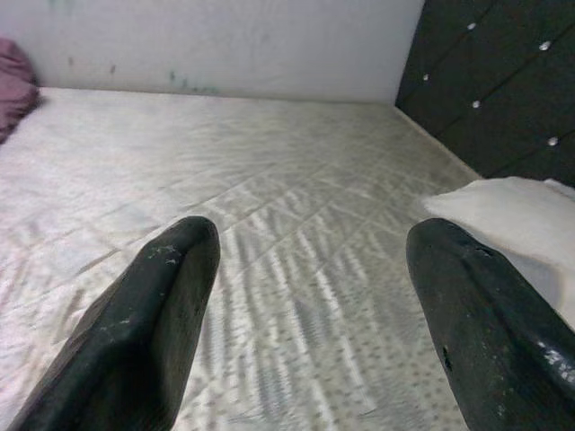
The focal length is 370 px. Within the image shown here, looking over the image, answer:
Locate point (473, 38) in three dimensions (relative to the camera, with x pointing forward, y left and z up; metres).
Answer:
(1.024, -0.516, 0.503)

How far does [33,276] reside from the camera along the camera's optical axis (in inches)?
21.82

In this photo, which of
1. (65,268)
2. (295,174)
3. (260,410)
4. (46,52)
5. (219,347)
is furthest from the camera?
(46,52)

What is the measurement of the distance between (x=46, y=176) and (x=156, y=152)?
238 millimetres

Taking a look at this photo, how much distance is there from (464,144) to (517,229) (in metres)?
0.544

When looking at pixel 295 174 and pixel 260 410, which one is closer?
pixel 260 410

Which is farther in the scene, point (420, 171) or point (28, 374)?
point (420, 171)

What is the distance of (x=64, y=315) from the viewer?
1.664 ft

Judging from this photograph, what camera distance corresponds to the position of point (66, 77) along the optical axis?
1.148 metres

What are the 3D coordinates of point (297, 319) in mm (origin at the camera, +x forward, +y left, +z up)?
(553, -12, -156)

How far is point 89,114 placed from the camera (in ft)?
3.318

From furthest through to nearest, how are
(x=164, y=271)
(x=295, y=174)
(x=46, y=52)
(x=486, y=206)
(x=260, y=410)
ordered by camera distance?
(x=46, y=52) > (x=295, y=174) > (x=486, y=206) > (x=260, y=410) > (x=164, y=271)

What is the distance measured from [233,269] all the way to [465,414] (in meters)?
0.560

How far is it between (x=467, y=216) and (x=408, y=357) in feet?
0.955

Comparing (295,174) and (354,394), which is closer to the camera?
(354,394)

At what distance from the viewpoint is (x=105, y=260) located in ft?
1.959

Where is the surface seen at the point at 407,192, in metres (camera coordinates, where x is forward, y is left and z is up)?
(0.900, -0.289, 0.058)

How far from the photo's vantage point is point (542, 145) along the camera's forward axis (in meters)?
0.852

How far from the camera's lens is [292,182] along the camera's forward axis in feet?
2.843

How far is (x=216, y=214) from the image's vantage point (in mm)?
732

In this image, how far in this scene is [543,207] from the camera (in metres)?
0.628

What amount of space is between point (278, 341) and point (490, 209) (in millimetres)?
447

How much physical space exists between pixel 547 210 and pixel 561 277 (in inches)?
5.66
